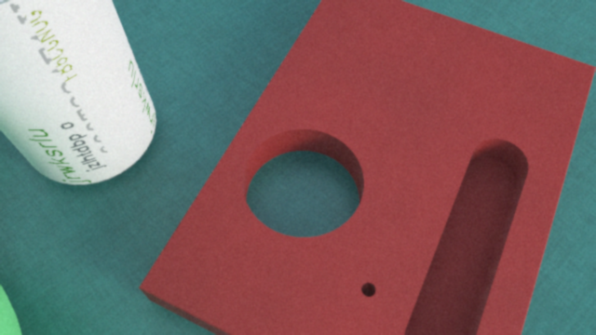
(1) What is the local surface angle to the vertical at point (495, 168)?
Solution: 90°.
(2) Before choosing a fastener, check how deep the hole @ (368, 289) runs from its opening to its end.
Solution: 0.9 centimeters.
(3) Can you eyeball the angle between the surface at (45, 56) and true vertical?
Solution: 0°.
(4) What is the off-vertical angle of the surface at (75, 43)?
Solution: 0°.
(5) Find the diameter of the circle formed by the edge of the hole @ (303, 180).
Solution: 5.5 centimeters.
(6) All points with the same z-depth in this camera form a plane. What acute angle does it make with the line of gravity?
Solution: 61°.
